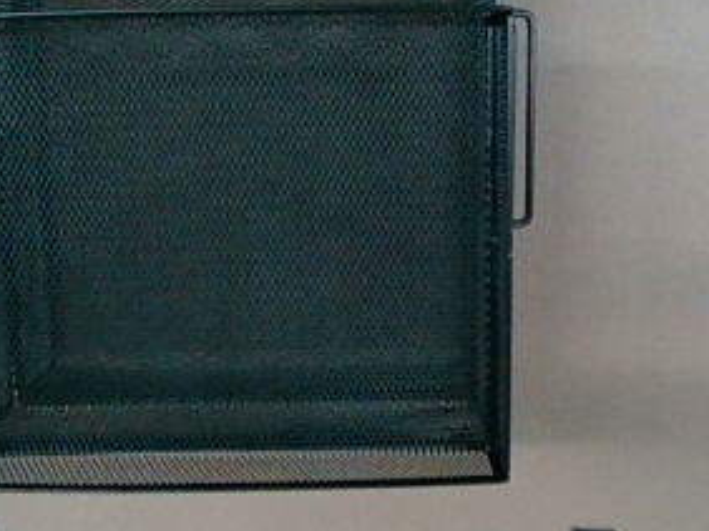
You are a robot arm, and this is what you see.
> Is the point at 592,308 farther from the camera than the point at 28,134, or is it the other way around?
point at 592,308
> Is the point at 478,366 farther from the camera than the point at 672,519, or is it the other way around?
point at 672,519
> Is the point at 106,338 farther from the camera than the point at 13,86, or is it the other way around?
point at 106,338
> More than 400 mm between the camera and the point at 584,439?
yes
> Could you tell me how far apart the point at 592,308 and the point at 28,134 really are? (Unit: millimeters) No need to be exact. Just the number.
321
